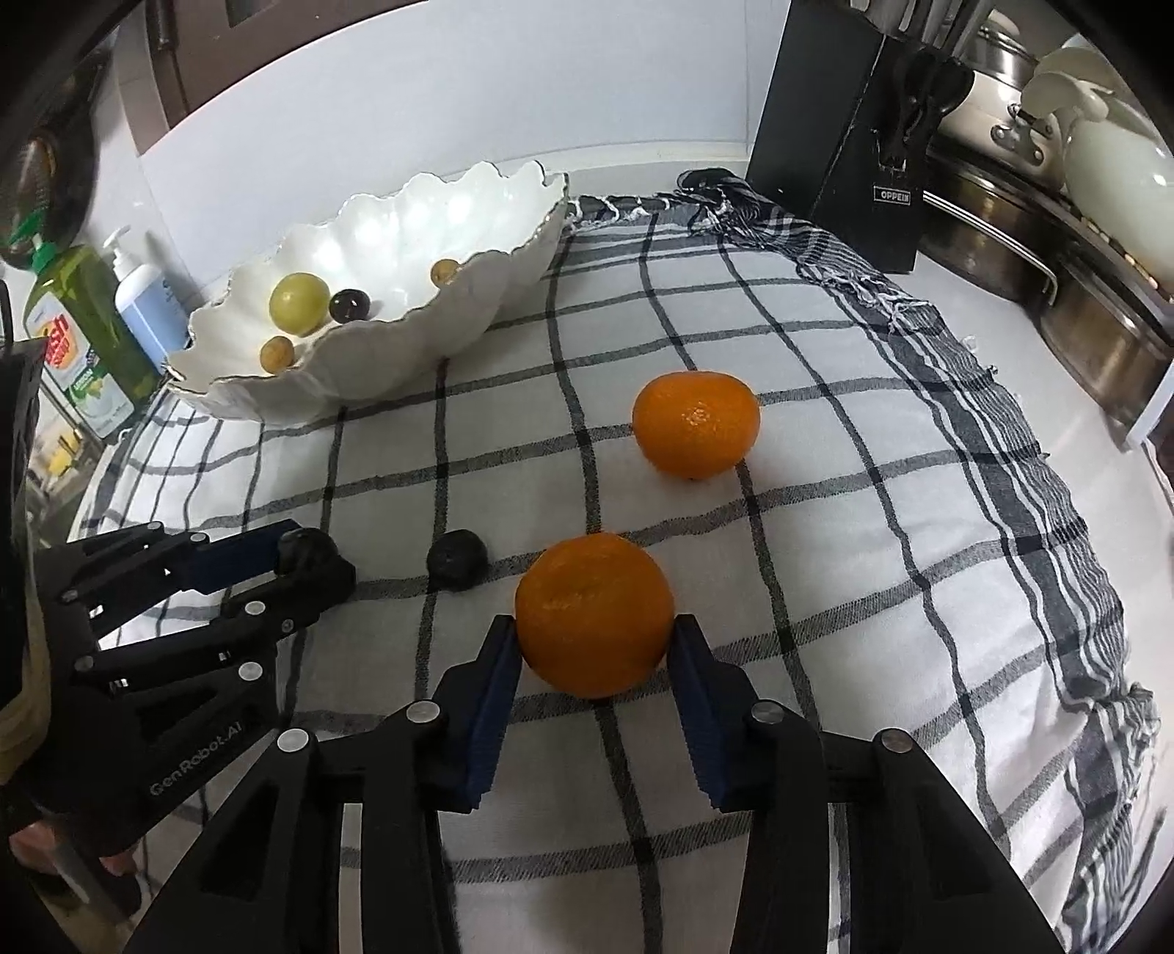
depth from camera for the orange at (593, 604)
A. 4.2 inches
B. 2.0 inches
A.
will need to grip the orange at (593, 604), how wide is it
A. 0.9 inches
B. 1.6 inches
B.
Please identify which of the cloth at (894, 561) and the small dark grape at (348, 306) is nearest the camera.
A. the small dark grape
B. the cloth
B.
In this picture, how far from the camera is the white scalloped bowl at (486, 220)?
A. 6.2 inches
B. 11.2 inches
B.
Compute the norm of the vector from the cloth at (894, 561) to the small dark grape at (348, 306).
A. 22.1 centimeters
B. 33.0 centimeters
B.
